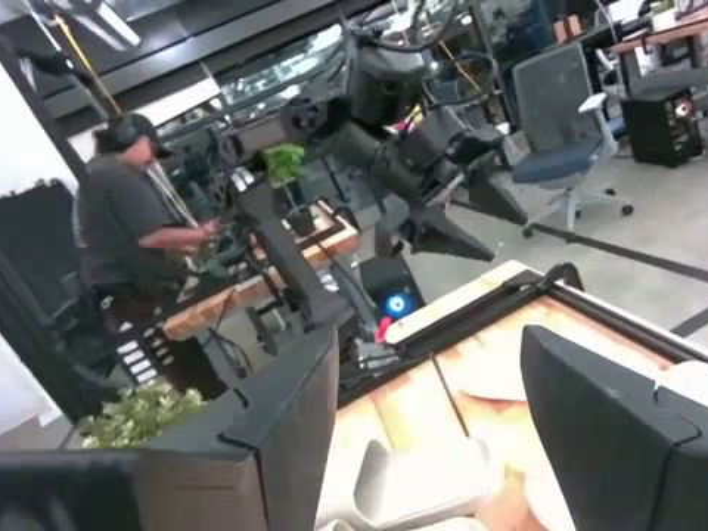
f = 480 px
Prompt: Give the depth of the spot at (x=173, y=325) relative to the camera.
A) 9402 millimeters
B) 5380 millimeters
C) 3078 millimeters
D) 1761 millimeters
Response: D

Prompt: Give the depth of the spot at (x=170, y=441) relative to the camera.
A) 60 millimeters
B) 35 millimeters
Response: A

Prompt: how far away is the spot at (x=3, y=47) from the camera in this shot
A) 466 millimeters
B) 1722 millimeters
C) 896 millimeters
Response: B

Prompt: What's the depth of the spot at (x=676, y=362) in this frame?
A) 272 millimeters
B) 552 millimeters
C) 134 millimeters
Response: B

